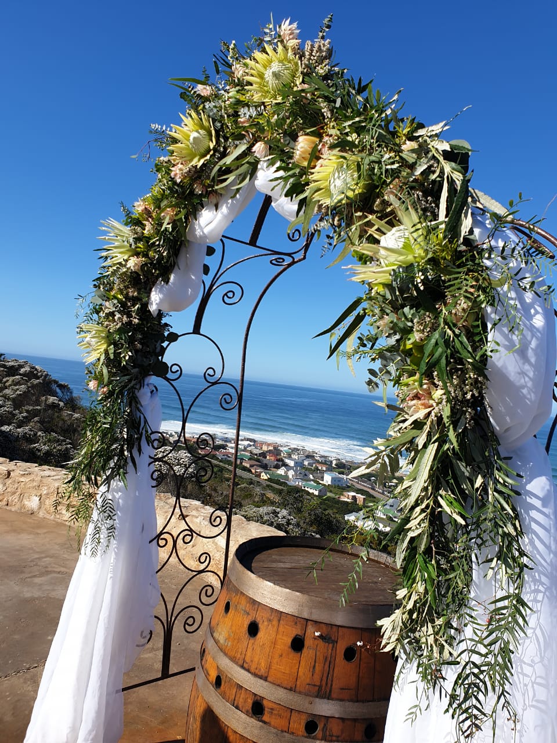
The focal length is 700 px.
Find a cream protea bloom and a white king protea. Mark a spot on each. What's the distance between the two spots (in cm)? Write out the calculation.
Cream protea bloom: at (389, 255), depth ≈ 160.2 cm
White king protea: at (272, 74), depth ≈ 203.5 cm
Difference across the image ≈ 66.1 cm
Depth difference = 203.5 - 160.2 = 43.3 cm
Total distance = sqrt(difference across the image^2 + depth difference^2) = sqrt(66.1^2 + 43.3^2) = 79.0 cm
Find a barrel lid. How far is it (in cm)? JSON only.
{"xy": [299, 585], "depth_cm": 211.7}
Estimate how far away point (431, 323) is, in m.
1.560
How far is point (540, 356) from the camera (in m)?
1.540
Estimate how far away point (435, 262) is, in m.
1.573
